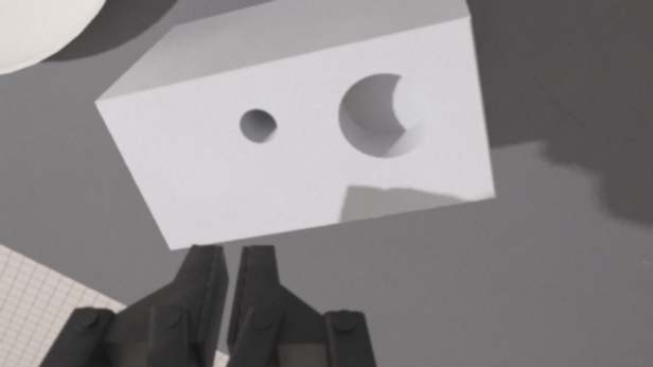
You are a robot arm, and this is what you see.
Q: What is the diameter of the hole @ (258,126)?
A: 0.9 cm
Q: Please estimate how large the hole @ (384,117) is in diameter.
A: 2.2 cm
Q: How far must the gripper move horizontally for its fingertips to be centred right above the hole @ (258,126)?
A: 1.9 cm
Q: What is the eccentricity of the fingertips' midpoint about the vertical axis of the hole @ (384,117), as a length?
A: 3.8 cm
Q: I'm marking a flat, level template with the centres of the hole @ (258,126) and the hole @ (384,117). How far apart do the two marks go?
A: 3.0 cm
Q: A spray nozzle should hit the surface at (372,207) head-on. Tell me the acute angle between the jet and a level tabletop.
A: 90°
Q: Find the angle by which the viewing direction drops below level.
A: 57°
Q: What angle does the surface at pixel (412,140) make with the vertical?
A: 0°
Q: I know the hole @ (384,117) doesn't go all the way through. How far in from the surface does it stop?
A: 1.2 cm
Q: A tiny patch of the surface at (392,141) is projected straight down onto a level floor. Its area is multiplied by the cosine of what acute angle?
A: 90°
